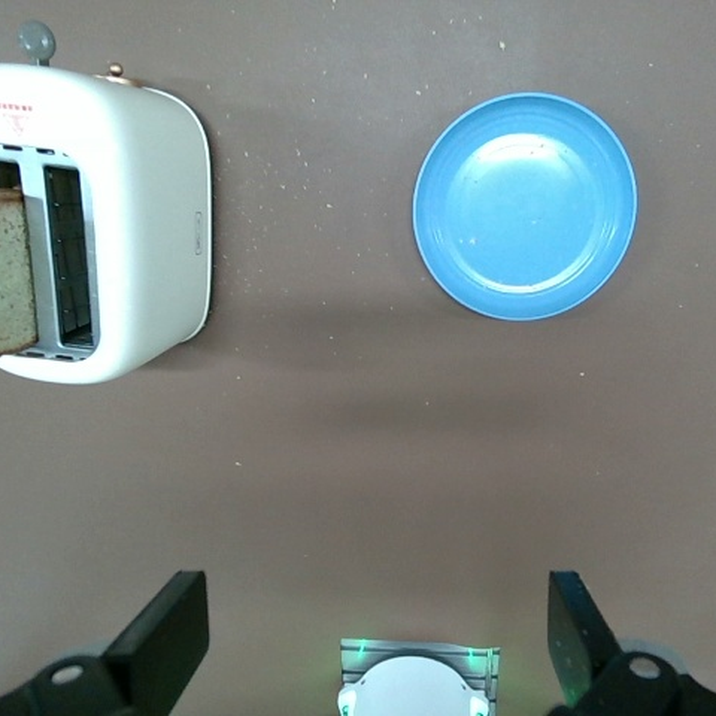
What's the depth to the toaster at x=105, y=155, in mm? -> 385 millimeters.
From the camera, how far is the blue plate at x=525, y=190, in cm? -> 52.7 centimeters.
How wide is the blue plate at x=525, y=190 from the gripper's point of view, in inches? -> 7.8 inches.
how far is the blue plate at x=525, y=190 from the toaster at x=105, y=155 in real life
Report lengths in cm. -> 34.0 centimeters.
